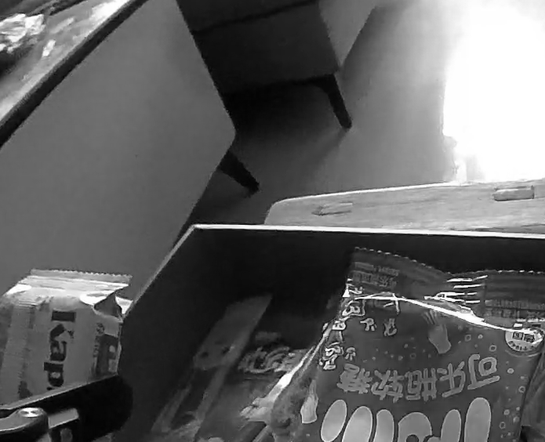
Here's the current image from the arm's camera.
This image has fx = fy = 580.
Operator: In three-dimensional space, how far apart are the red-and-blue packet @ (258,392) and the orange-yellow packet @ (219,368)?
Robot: As the crow flies, the red-and-blue packet @ (258,392) to the orange-yellow packet @ (219,368) is 0.045 meters.
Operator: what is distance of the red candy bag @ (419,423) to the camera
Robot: The range from the camera to the red candy bag @ (419,423) is 0.123 meters.
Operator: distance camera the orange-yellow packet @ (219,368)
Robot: Seen from the camera, the orange-yellow packet @ (219,368) lies at a depth of 0.348 meters.
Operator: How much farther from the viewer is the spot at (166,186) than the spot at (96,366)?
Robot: Depth-wise, the spot at (166,186) exceeds the spot at (96,366) by 0.583 meters.
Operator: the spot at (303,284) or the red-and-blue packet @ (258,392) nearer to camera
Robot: Between the spot at (303,284) and the red-and-blue packet @ (258,392), the one that comes first in depth is the red-and-blue packet @ (258,392).
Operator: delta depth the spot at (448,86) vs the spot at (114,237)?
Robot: Seen from the camera, the spot at (448,86) lies further off than the spot at (114,237) by about 0.359 meters.
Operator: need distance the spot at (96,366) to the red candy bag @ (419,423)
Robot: The segment joining the spot at (96,366) and the red candy bag @ (419,423) has a length of 0.101 meters.
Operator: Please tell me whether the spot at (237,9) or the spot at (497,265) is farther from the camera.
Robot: Comparing how far the spot at (237,9) and the spot at (497,265) are from the camera, the farther is the spot at (237,9).
